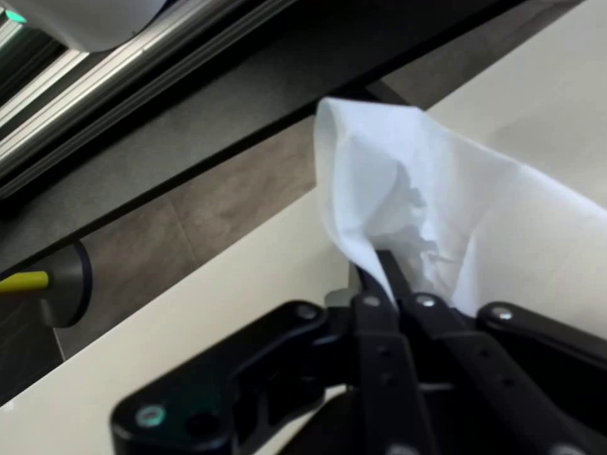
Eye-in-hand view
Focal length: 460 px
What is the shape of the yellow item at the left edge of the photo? The yellow item has a straight, rod-like shape.
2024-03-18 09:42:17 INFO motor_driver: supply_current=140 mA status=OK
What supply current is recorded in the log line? The recorded supply current is 140 mA.
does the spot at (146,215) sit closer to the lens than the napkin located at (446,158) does no
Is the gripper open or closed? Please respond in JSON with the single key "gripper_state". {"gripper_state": "closed"}
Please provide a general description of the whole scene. A black mechanical gripper is holding a thin, white, flexible sheet above a pale, flat surface. Beyond the edge of that surface, a grey-brown tiled floor is visible, along with metallic rails at the upper left. A yellow rod-like item attached to a dark rounded part appears at the left edge.
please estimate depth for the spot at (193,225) Its depth is about 142.8 cm.
